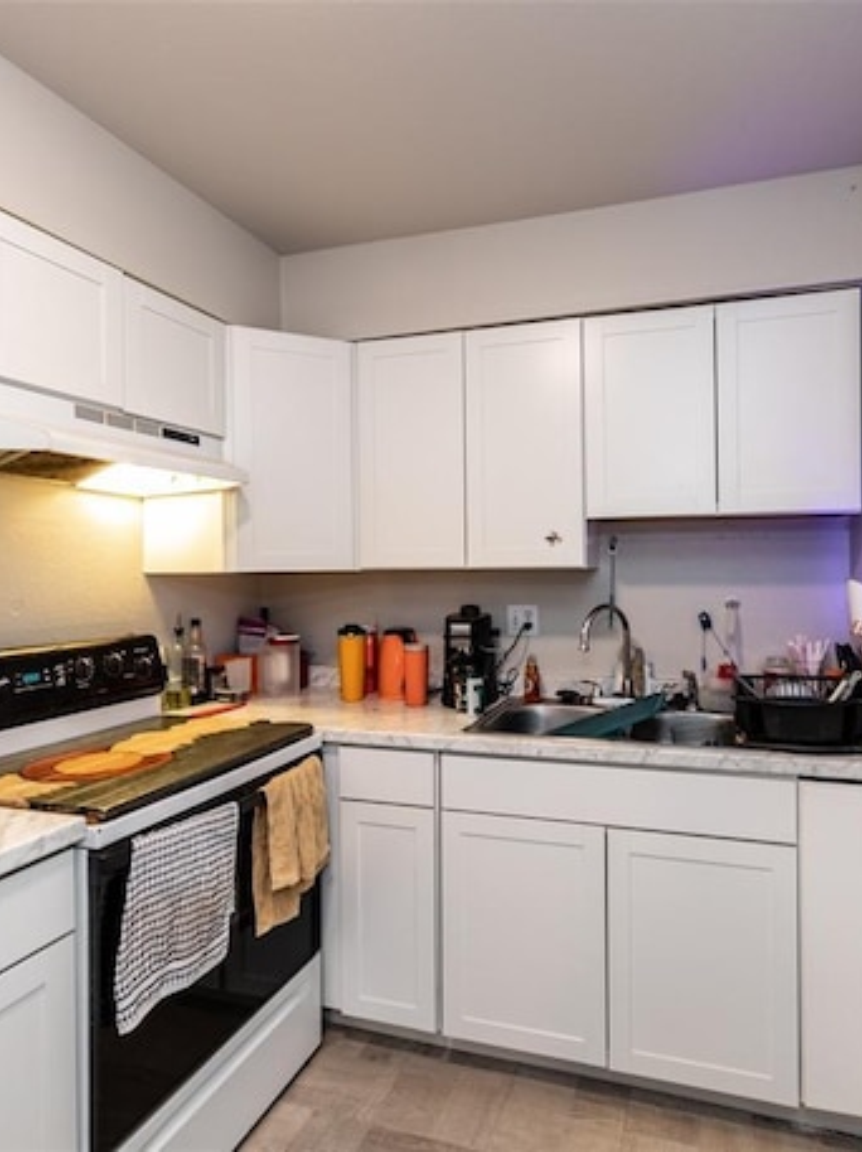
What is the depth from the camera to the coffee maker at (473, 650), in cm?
249.6
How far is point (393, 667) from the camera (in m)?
2.561
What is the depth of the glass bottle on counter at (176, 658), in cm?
239.5
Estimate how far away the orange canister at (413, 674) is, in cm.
250.8
